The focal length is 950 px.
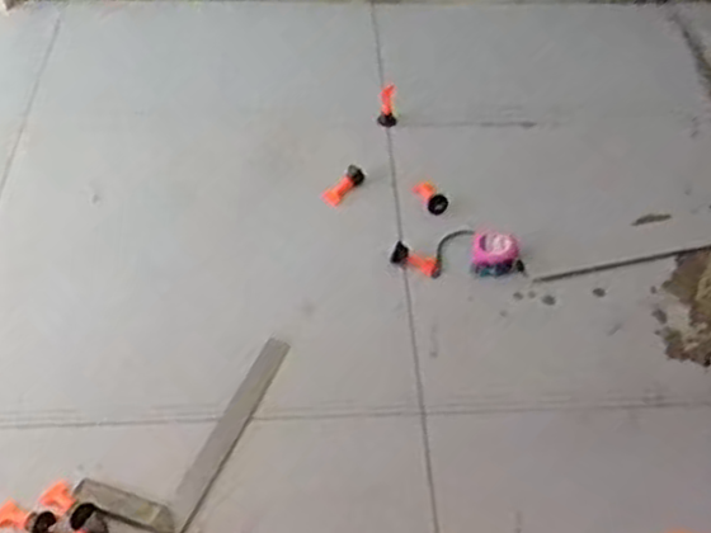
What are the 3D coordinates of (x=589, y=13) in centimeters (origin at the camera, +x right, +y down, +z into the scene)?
(57.4, -62.1, 232.5)

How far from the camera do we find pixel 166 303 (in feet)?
4.52

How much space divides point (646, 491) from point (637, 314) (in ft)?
0.94

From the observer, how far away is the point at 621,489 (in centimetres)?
117.0

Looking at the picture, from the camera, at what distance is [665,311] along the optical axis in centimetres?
138.5

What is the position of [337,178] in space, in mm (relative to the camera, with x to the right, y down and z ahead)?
(-30, -142, 1538)

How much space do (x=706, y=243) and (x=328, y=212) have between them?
1.942ft

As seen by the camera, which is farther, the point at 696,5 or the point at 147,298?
the point at 696,5

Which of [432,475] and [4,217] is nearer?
[432,475]

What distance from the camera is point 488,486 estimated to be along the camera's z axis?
1.11 m

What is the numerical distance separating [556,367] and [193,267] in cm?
53.7

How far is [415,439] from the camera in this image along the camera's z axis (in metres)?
1.19

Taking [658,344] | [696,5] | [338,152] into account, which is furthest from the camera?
[696,5]

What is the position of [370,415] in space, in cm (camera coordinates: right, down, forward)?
(1.8, 18.6, 118.5)

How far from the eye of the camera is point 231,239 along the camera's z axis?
1401 millimetres

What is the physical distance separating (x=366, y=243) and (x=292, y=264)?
0.13 m

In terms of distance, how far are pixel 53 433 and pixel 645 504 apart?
732 mm

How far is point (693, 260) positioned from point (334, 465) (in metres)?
0.63

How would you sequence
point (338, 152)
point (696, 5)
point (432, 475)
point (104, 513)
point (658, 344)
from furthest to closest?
point (696, 5)
point (338, 152)
point (658, 344)
point (432, 475)
point (104, 513)

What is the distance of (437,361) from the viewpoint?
1.32 m

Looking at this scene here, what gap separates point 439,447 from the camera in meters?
1.20

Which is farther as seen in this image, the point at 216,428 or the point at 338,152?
the point at 338,152

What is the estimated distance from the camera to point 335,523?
1.14 meters
